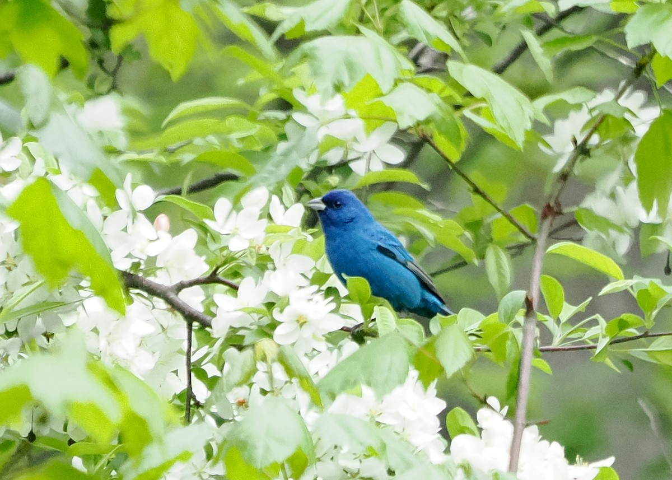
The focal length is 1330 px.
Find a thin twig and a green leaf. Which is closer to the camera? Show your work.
Thin twig: at (535, 272), depth ≈ 97.6 cm
Green leaf: at (65, 240), depth ≈ 69.3 cm
Comparison: 69.3 < 97.6
Closer: green leaf
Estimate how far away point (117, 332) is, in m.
0.93
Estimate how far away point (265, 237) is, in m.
0.95
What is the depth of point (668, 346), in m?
1.00
